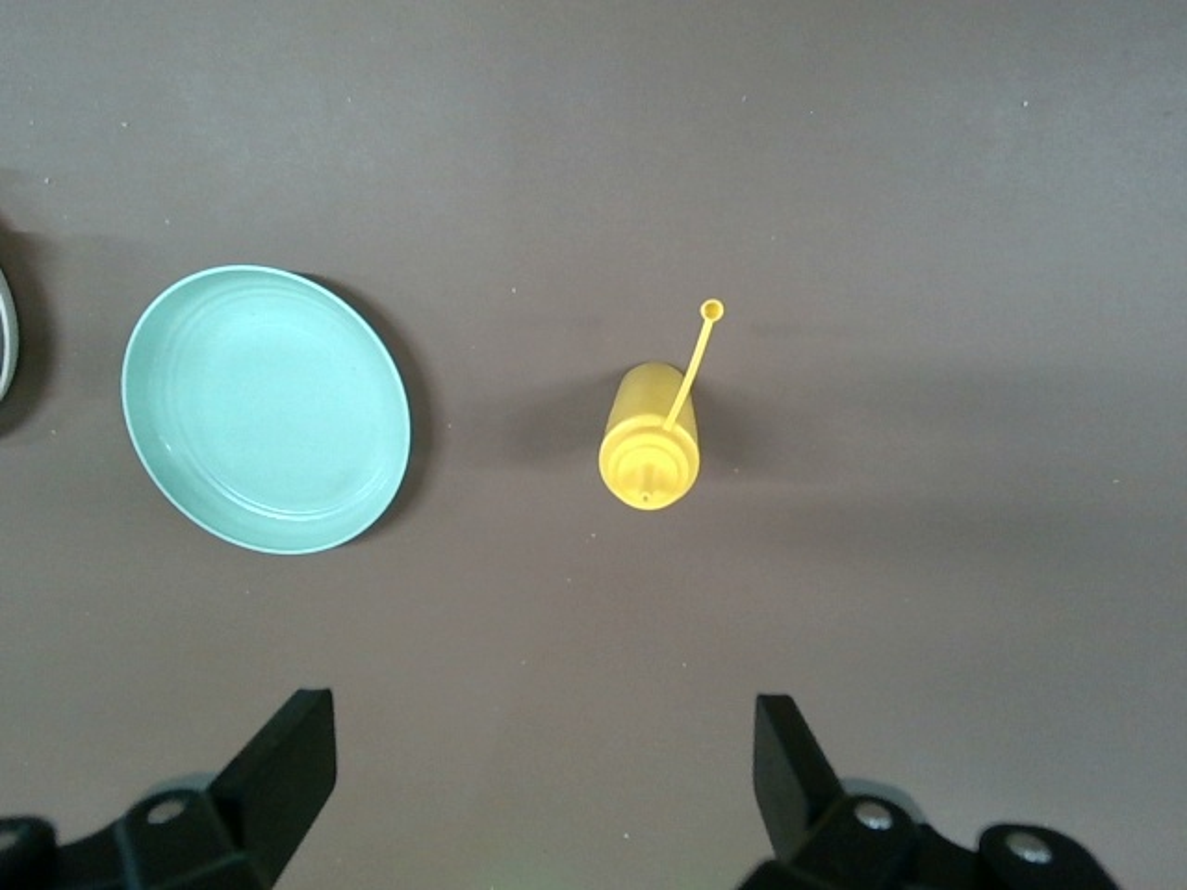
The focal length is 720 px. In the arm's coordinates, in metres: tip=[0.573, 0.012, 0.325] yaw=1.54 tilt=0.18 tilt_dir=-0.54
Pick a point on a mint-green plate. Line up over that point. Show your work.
Mint-green plate: at (266, 403)
Spot straight below the gripper: (606, 468)
Offset right in the picture: about -0.245 m
Offset up in the picture: about 0.001 m
Picture right, in the arm's axes = (cos(yaw), sin(yaw)) = (cos(1.54), sin(1.54)) = (0.031, 1.000)
Picture up, in the arm's axes = (-sin(yaw), cos(yaw)) = (-1.000, 0.031)
Move = offset right * picture right + offset up * picture up = -0.245 * (0.031, 1.000) + 0.001 * (-1.000, 0.031) = (-0.009, -0.245) m
Goal = tip + move = (0.573, 0.012) + (-0.009, -0.245) = (0.564, -0.233) m
Distance to move = sqrt((-0.009)^2 + (-0.245)^2) = 0.245 m
Lined up already (within 0.02 m)? 0.245 >= 0.02, so no
